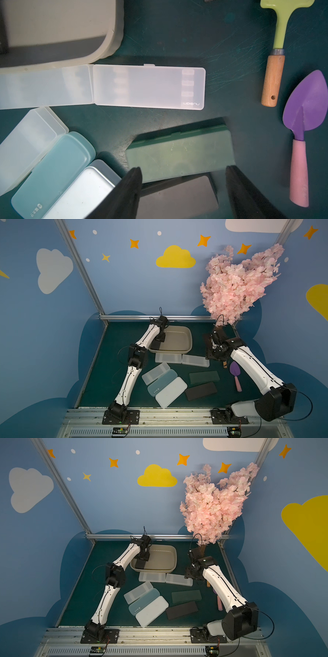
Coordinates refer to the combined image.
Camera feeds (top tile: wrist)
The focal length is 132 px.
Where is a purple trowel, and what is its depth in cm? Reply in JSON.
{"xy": [306, 104], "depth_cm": 23.5}
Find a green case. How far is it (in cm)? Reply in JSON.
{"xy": [179, 155], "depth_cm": 24.0}
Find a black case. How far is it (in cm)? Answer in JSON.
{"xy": [176, 198], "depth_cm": 25.4}
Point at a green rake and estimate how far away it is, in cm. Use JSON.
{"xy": [272, 77], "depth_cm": 21.6}
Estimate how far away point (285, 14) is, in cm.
20.0
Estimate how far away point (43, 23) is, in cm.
24.5
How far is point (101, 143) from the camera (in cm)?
27.1
